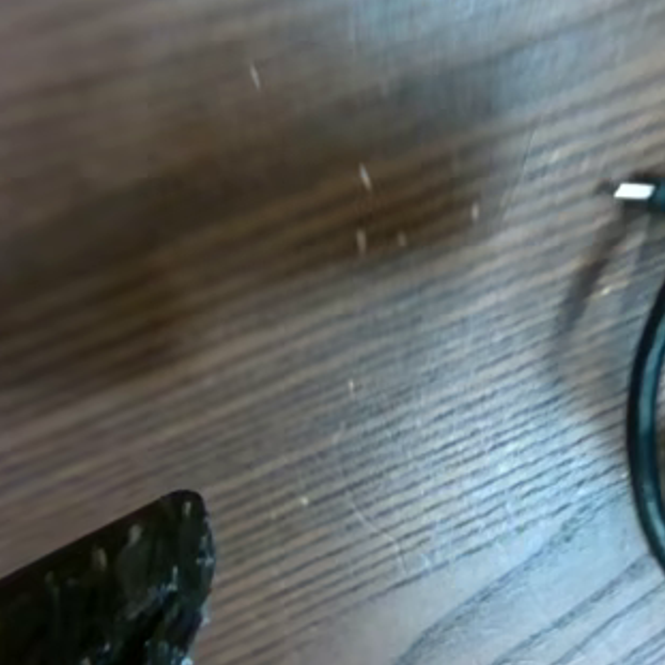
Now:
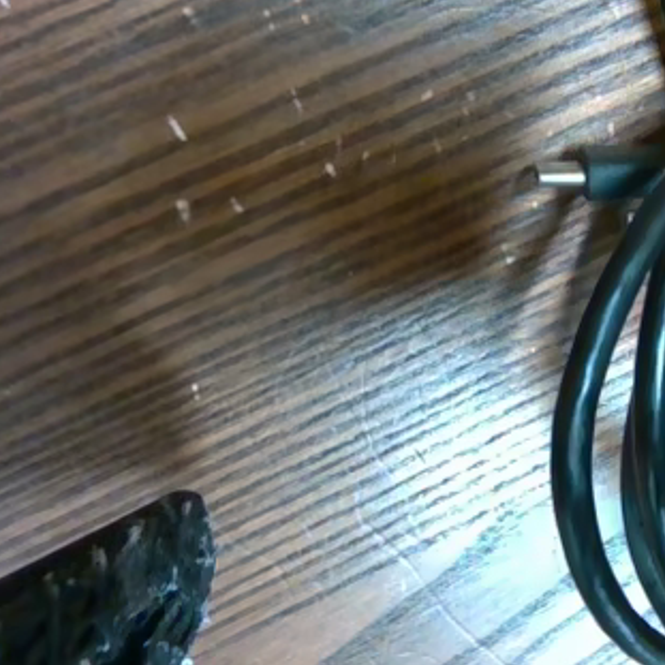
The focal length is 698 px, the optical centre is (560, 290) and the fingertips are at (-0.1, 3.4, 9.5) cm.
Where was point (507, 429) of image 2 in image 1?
[590, 433]
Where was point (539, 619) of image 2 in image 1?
[605, 605]
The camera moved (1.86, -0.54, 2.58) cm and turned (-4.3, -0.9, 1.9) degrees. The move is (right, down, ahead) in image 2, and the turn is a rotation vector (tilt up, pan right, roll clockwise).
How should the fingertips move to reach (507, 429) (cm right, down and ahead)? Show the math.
Same point in image 1: (590, 433)
Lens distortion: small
Without the rotation = (590, 433) rotated by (4.3, 0.9, -1.9) degrees = (604, 378)
Disparity in x = 604 - 507 = 97 px
Pixels from centre = 604 - 560 = 44 px
Depth = (focal length * move right - pixels from centre * move ahead) / disparity = (698 * 1.86 - 44 * 2.58) / 97 = (1298.28 - 113.52) / 97 = 1184.76 / 97 = 12.2 cm
Right of the camera = (x - centre x) * depth / focal length = (507 - 560) * 12.2 / 698 = -0.9 cm
Down from the camera = (y - centre y) * depth / focal length = (429 - 290) * 12.2 / 698 = 2.4 cm
Offset = (right, down, depth) - fingertips = (-0.9, 2.4, 12.2) - (-0.1, 3.4, 9.5) = (-0.8, -1.0, 2.7) cm
If I closed now, would that point be between the fingertips? no
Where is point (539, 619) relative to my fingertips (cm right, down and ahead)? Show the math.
Same point in image 1: (605, 605)
Lens distortion: small
Without the rotation = (605, 605) rotated by (4.3, 0.9, -1.9) degrees = (624, 542)
Disparity in x = 624 - 539 = 85 px
Pixels from centre = 624 - 560 = 64 px
Depth = (focal length * move right - pixels from centre * move ahead) / disparity = (698 * 1.86 - 64 * 2.58) / 85 = (1298.28 - 165.12) / 85 = 1133.16 / 85 = 13.3 cm
Right of the camera = (x - centre x) * depth / focal length = (539 - 560) * 13.3 / 698 = -0.4 cm
Down from the camera = (y - centre y) * depth / focal length = (619 - 290) * 13.3 / 698 = 6.3 cm
Offset = (right, down, depth) - fingertips = (-0.4, 6.3, 13.3) - (-0.1, 3.4, 9.5) = (-0.3, 2.9, 3.8) cm
If I closed now, would that point be between the fingertips? no
